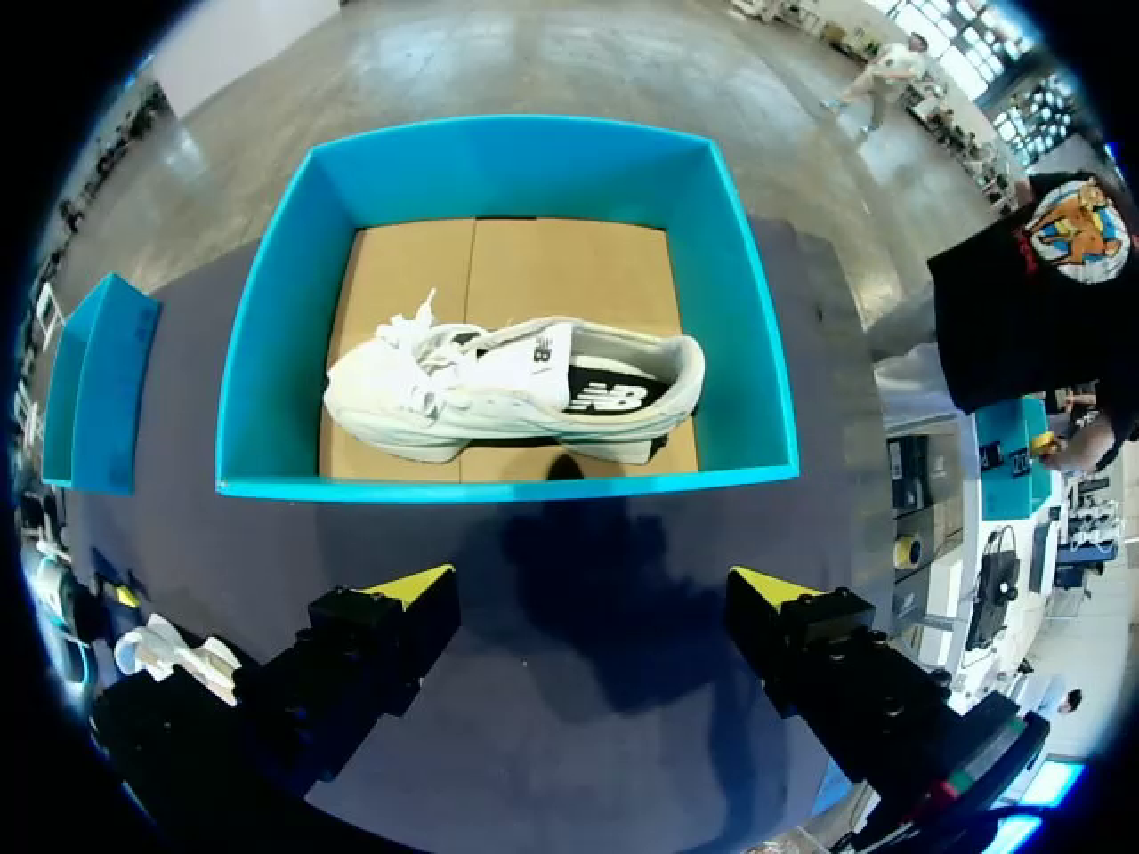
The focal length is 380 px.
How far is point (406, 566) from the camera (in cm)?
28.3
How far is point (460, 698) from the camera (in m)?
0.270
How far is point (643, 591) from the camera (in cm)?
31.5
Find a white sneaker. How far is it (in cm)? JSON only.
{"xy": [424, 390], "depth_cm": 21.1}
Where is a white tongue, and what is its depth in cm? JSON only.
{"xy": [531, 365], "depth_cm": 20.9}
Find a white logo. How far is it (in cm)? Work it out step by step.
Pixel: (598, 399)
Edges: (579, 396), (642, 400)
Size in the image = √((642 − 579)² + (400 − 396)²) = 63 px
Physical size ≈ 4.5 cm
Distance = focal length × physical size / size in the image = 380 × 4.5 / 63 = 27.1 cm
